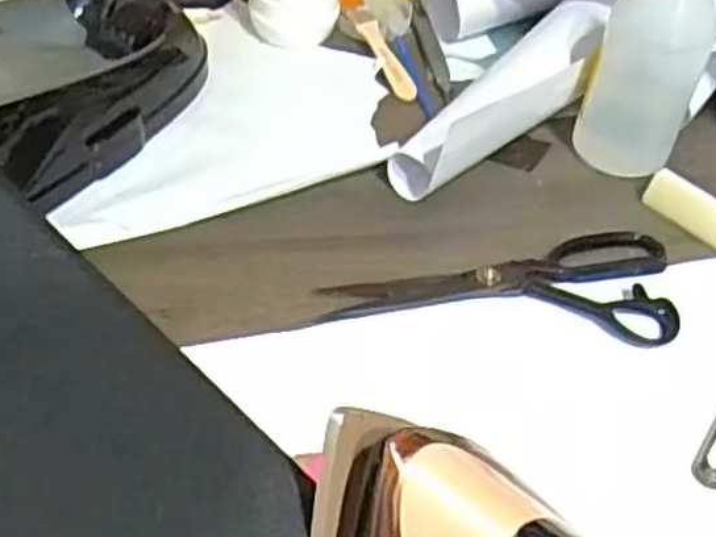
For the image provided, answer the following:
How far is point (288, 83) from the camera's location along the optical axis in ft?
2.556

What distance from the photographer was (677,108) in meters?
0.687

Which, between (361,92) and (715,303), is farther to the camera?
(361,92)

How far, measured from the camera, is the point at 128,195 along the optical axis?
2.109 feet

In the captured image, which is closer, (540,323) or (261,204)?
(540,323)

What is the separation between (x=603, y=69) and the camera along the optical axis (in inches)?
27.23

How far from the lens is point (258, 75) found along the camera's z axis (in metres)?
0.784

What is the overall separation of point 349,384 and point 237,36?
39.8 centimetres

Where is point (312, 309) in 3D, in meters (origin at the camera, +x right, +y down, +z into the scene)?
(-0.030, 0.027, 0.598)

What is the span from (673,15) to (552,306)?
0.222 meters

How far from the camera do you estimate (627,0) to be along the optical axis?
26.15 inches

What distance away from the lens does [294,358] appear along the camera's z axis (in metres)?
0.561

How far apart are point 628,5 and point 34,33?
460 millimetres

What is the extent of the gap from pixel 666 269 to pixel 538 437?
0.181 metres

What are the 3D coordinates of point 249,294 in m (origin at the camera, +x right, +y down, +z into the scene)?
(-0.073, 0.017, 0.611)

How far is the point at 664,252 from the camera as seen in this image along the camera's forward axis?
2.143 feet

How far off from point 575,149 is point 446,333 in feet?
0.754

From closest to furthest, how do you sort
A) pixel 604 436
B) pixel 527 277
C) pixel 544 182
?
pixel 604 436, pixel 527 277, pixel 544 182

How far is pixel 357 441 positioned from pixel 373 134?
1.798 ft

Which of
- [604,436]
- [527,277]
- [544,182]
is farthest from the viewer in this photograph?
[544,182]

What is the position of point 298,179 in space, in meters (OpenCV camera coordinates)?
(-0.044, -0.066, 0.678)

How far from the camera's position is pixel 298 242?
645mm

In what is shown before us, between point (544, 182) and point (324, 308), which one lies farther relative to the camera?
point (544, 182)
